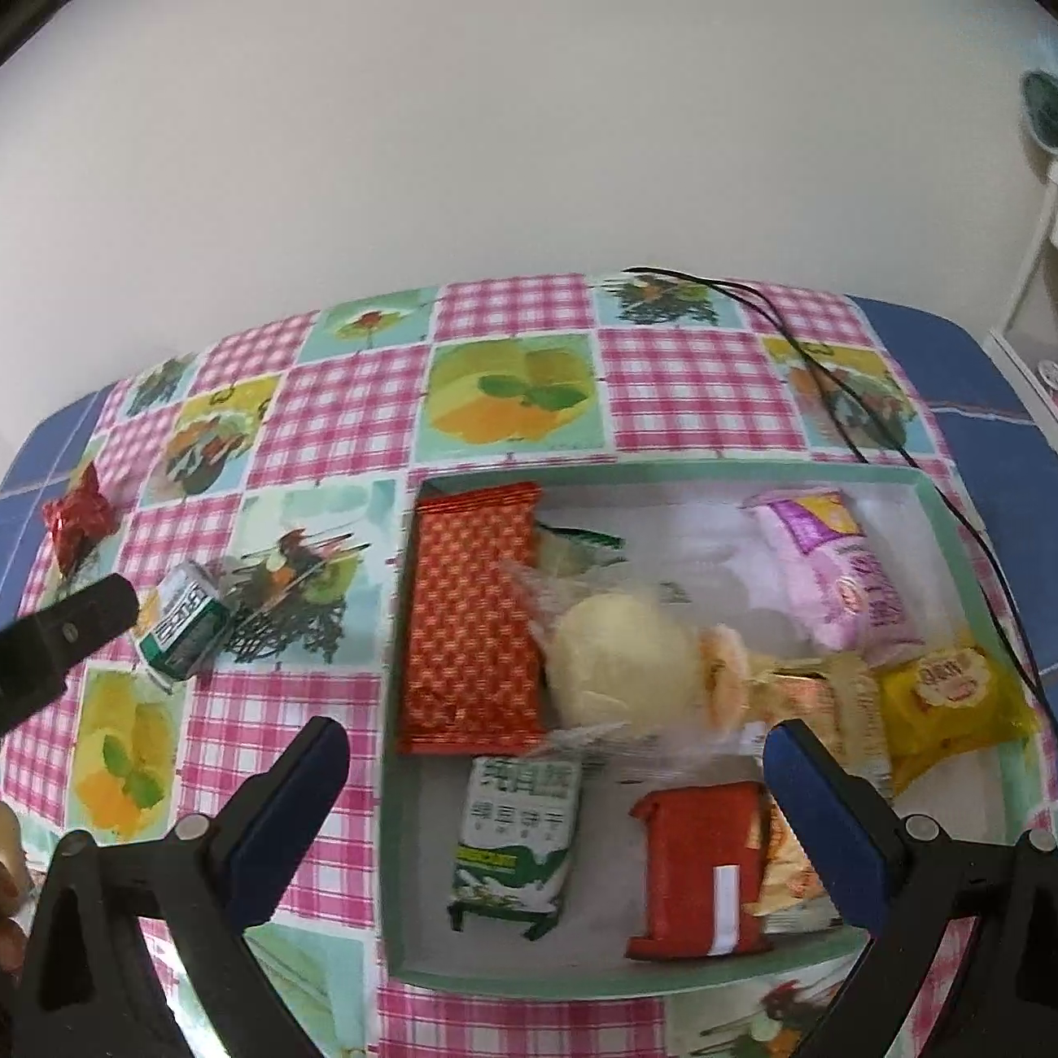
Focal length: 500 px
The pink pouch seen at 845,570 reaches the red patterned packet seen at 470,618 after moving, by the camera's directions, 0.160 m to the left, 0.020 m down and 0.009 m forward.
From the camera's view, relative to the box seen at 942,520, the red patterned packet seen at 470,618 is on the left.
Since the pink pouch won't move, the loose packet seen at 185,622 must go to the right in the image to meet it.
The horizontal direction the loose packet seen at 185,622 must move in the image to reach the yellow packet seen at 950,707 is right.
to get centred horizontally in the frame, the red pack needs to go left.
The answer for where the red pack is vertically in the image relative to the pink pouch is down.
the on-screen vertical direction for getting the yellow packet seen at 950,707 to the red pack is down
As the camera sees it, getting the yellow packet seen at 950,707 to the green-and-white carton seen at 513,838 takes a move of 0.175 m to the left, 0.041 m down and 0.013 m forward.
